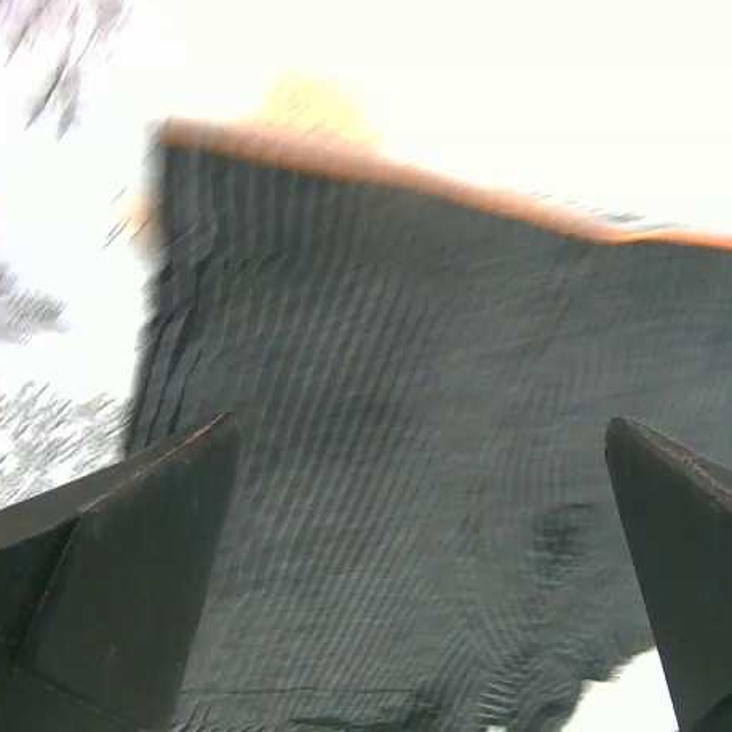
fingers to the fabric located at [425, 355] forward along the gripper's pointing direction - 5.4 centimetres
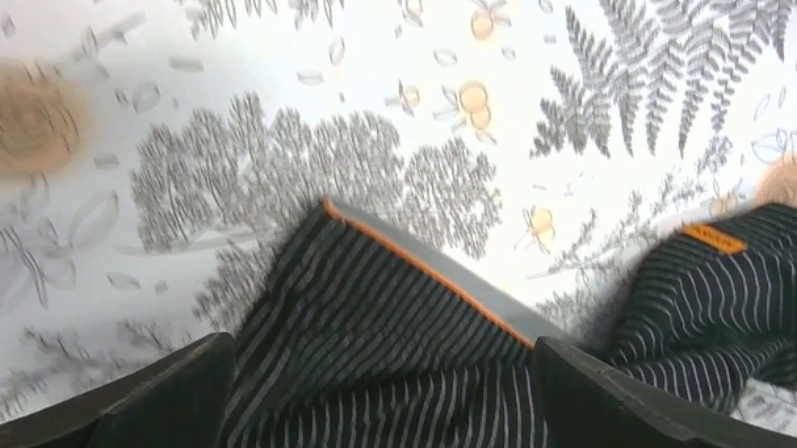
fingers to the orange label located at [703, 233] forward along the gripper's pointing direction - 8.9 centimetres
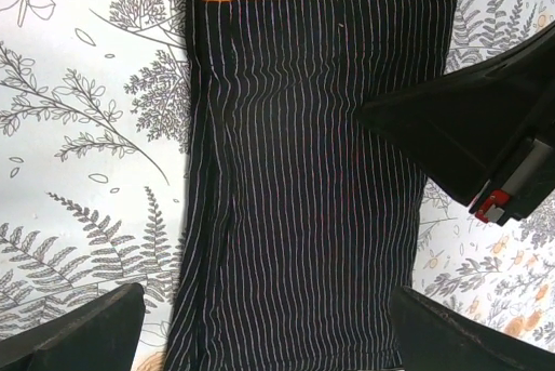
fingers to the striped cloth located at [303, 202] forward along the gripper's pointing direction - 9.8 centimetres
